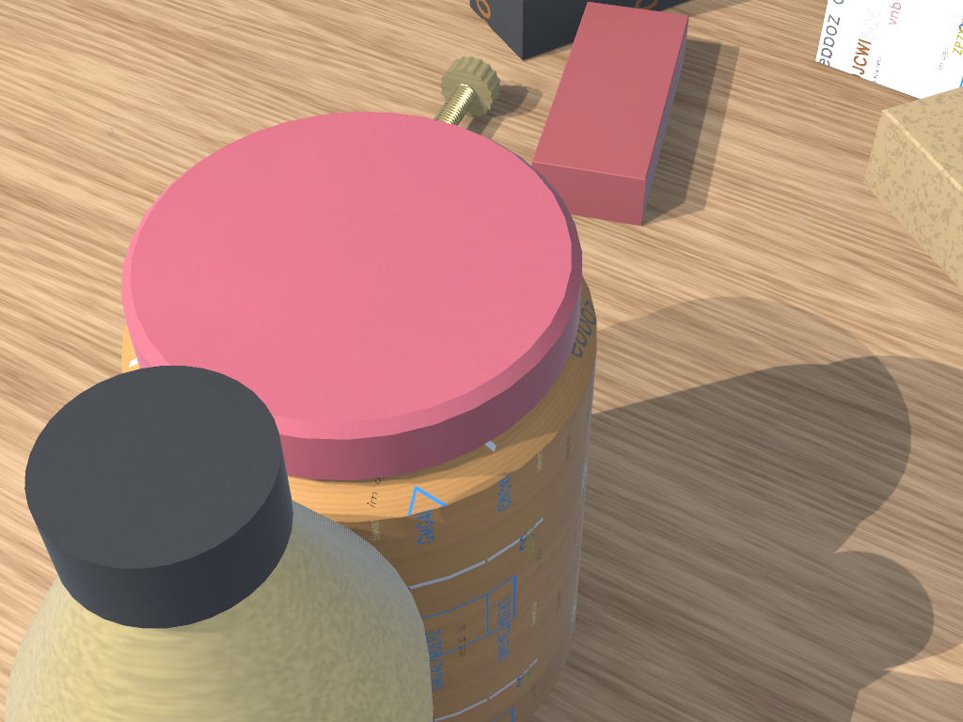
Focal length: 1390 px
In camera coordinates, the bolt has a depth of 460mm.
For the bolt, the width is 20mm.
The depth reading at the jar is 231mm.
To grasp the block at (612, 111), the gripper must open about 37mm.
